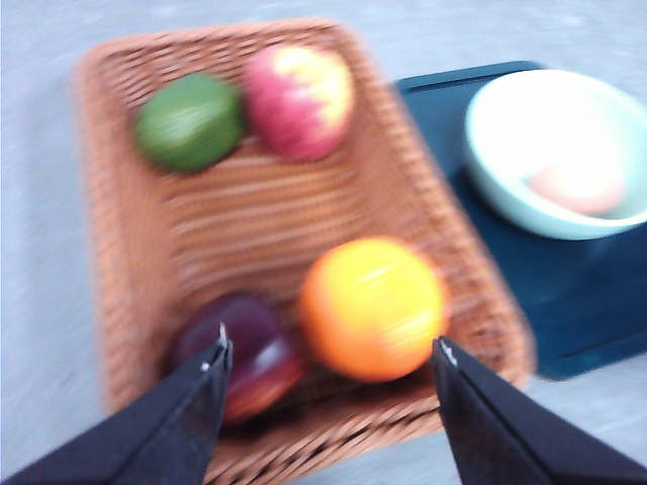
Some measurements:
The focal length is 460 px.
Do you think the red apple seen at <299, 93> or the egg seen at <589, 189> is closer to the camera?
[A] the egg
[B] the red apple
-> [B]
